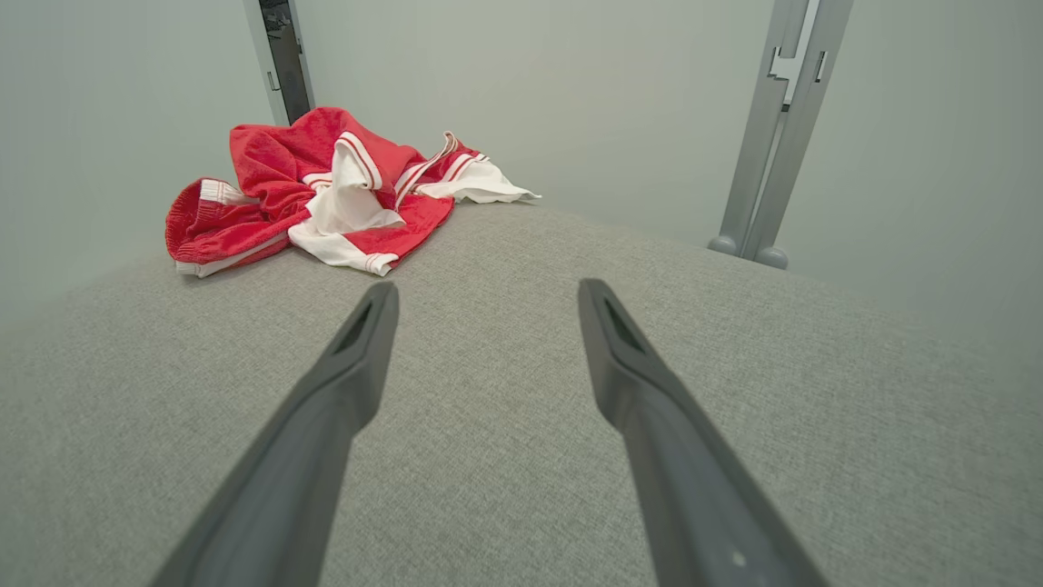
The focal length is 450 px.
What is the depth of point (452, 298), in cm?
32.9
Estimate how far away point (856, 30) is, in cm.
48.7
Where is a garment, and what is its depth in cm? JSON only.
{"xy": [343, 194], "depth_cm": 38.4}
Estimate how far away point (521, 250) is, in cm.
38.8
